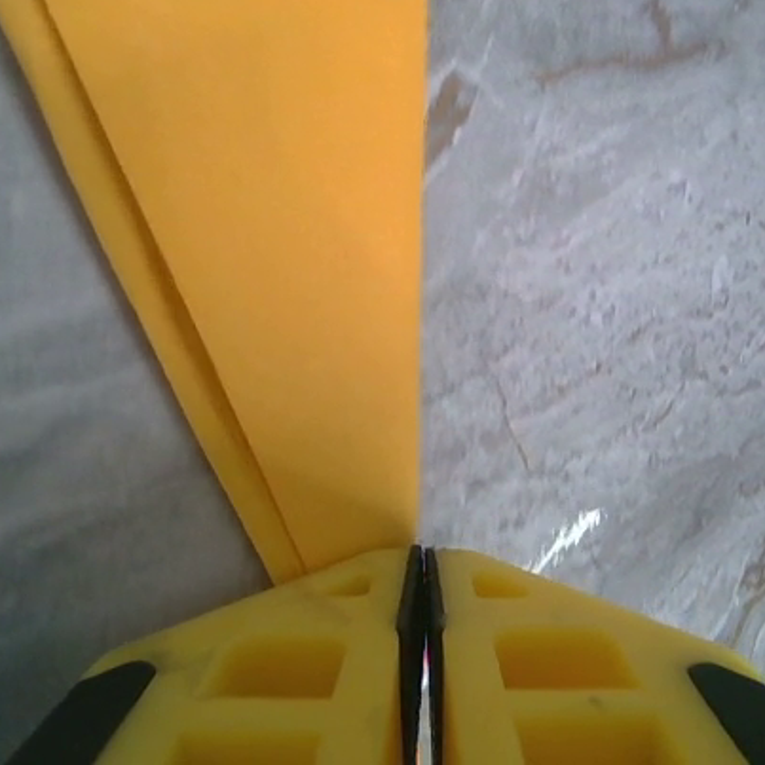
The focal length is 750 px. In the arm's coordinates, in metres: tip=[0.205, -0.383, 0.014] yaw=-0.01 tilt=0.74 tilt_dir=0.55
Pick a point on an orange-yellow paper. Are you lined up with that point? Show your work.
Orange-yellow paper: pixel (213, 14)
Going straight down, the gripper lands at: (404, 581)
Error right in the picture ≈ -0.027 m
Error up in the picture ≈ 0.064 m
Picture right, in the arm's axes = (cos(yaw), sin(yaw)) = (cos(-0.01), sin(-0.01)) = (1.000, -0.010)
Picture up, in the arm's axes = (-sin(yaw), cos(yaw)) = (0.010, 1.000)
Move = error right × picture right + error up × picture up = -0.027 × (1.000, -0.010) + 0.064 × (0.010, 1.000) = (-0.026, 0.064) m
Goal = tip + move = (0.205, -0.383) + (-0.026, 0.064) = (0.179, -0.319) m
Length of the move = √((-0.026)² + 0.064²) = 0.069 m
Lined up (within 0.02 m)? 0.069 ≥ 0.02, so no
